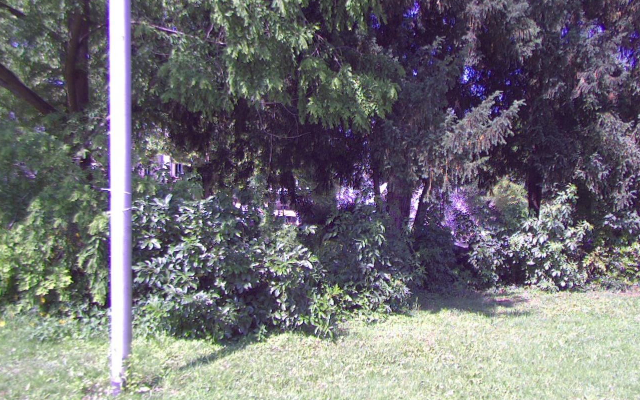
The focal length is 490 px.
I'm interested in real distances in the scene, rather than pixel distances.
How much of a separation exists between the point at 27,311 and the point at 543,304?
725cm

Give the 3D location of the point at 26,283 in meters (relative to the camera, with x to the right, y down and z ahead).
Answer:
(-3.01, 0.83, 5.11)

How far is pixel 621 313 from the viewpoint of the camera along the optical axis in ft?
23.4

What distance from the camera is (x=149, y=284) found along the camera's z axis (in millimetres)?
5462

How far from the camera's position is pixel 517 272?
10.7m

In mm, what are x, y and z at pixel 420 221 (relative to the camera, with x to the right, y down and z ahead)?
(2251, 473, 10941)

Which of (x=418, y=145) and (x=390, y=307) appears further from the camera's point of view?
(x=390, y=307)

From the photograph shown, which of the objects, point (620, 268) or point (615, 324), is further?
point (620, 268)

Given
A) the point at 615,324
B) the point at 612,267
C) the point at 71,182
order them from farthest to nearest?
the point at 612,267, the point at 615,324, the point at 71,182

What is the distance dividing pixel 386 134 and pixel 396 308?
241cm

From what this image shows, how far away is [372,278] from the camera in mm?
6663

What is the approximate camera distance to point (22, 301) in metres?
5.29

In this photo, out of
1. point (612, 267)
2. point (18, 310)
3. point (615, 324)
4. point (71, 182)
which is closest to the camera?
point (71, 182)

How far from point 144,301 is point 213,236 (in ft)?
3.21

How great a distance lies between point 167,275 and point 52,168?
1.67m

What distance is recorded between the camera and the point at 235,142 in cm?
1244

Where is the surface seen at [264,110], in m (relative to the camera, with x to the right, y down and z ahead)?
(-0.92, -1.42, 8.30)

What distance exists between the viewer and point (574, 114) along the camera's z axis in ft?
32.6

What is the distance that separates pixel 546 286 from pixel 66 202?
825 centimetres

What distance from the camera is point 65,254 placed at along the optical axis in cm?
521

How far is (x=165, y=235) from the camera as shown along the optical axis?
17.4 ft

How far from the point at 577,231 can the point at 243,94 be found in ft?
24.1

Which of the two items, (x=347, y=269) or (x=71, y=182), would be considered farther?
(x=347, y=269)
